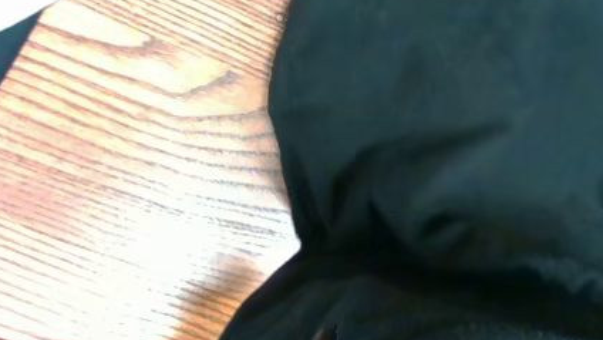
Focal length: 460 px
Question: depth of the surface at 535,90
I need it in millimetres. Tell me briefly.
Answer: The surface at 535,90 sits about 182 millimeters away.

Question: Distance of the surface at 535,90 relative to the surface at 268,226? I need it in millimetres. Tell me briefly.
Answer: ~150 millimeters

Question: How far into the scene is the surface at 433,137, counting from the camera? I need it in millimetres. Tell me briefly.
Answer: Approximately 188 millimeters.

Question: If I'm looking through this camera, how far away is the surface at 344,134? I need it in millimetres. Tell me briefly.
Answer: Maybe 197 millimeters.

